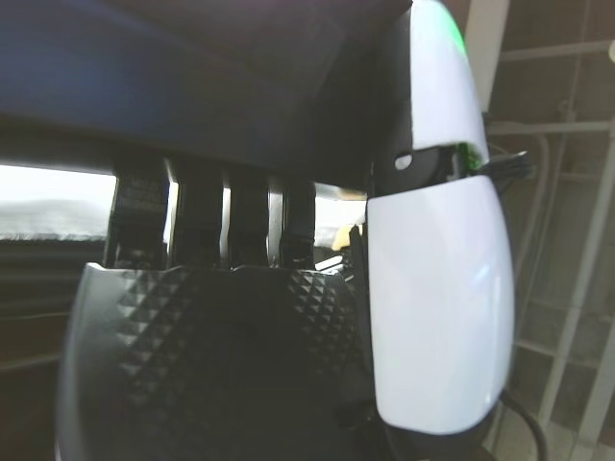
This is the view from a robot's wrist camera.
measured depth of the point at <505, 138> - 6 feet.
line length the point at <577, 35> to the point at <505, 138> - 2 feet.
distance camera to the point at <42, 191> - 1 foot.
sensor-to-point at <44, 211> distance - 1 foot.
straight-line distance the point at <44, 211> to the point at <475, 44> - 7 feet.
camera depth of the point at <475, 44> - 6 feet.
estimated depth of the point at <536, 56> - 6 feet.
